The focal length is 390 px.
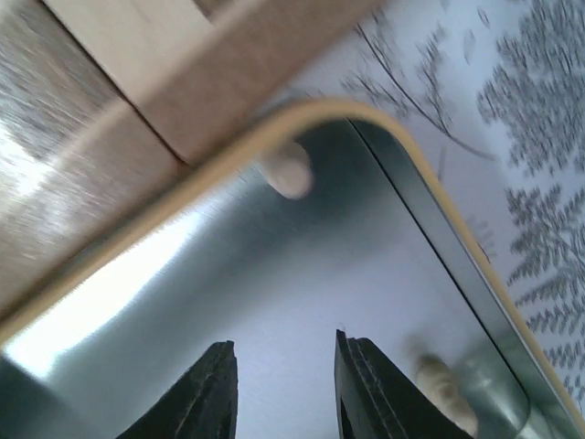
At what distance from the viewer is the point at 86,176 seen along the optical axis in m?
0.108

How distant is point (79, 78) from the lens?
0.329ft

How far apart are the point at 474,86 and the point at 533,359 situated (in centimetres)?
11.9

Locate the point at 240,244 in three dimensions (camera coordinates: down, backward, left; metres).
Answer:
(0.009, -0.141, 0.019)

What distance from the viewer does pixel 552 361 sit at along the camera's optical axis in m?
0.176

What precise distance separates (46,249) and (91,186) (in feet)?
0.080

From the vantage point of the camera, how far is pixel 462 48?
0.133 m

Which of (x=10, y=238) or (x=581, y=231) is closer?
(x=10, y=238)

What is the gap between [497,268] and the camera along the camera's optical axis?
15.9 cm

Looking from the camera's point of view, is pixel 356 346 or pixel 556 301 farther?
pixel 556 301

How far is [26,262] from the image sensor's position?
113 millimetres

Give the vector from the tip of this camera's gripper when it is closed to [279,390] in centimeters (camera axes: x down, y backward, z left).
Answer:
(3.7, -6.7, 0.6)

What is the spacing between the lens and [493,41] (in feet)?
0.437

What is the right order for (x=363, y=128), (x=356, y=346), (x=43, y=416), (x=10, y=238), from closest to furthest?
1. (x=356, y=346)
2. (x=10, y=238)
3. (x=363, y=128)
4. (x=43, y=416)

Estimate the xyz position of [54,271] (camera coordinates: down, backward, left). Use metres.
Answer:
(0.015, -0.115, 0.071)

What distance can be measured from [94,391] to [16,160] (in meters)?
0.097

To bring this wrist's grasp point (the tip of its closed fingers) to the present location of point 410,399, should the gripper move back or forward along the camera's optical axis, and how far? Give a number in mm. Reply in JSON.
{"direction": "back", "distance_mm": 32}

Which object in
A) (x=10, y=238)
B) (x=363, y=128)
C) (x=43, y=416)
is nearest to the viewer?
(x=10, y=238)

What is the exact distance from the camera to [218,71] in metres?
0.104

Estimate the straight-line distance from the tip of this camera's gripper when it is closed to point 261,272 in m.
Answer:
0.054

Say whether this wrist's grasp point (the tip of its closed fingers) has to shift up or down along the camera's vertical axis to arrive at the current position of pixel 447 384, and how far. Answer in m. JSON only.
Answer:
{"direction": "down", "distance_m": 0.032}

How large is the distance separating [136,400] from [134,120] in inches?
4.49

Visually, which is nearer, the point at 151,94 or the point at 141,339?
the point at 151,94

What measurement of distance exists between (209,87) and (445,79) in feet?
0.268

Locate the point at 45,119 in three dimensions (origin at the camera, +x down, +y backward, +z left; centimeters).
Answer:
(-2.7, -10.2, 6.6)

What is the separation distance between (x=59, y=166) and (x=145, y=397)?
100mm

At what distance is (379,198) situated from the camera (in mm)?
142
